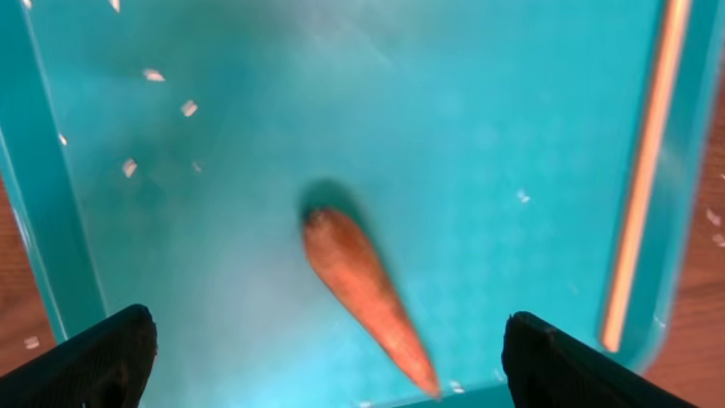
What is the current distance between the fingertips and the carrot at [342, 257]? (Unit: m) around 0.081 m
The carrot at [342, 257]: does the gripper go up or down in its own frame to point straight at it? down
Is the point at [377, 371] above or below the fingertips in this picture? below
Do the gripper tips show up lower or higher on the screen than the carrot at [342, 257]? lower
